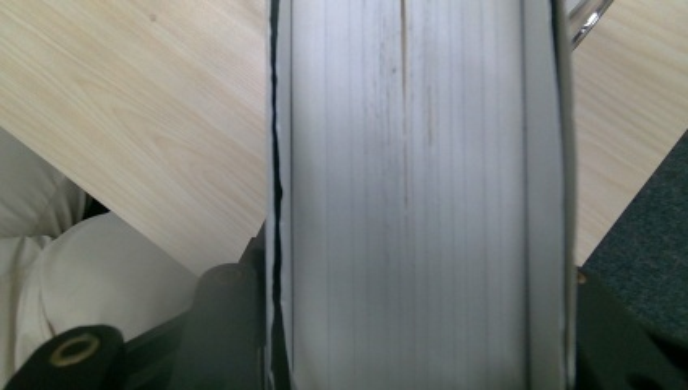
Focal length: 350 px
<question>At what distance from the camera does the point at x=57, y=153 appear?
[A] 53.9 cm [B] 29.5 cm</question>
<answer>[B] 29.5 cm</answer>
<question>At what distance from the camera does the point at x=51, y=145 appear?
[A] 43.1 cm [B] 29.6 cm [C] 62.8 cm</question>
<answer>[B] 29.6 cm</answer>
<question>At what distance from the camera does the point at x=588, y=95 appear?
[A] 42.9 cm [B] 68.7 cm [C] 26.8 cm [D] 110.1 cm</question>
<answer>[C] 26.8 cm</answer>
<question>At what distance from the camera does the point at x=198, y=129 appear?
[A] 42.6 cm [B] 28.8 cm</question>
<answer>[B] 28.8 cm</answer>
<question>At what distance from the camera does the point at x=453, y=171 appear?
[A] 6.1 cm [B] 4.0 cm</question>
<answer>[A] 6.1 cm</answer>
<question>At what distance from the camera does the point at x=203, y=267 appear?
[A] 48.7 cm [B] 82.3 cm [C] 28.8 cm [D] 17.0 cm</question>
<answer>[C] 28.8 cm</answer>
